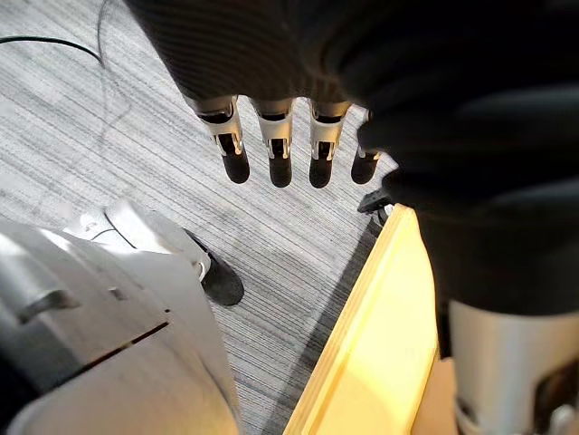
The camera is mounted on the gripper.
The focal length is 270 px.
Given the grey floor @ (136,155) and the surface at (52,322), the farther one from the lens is the grey floor @ (136,155).
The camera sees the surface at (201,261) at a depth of 328 mm.
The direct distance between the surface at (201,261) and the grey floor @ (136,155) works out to 332 mm.
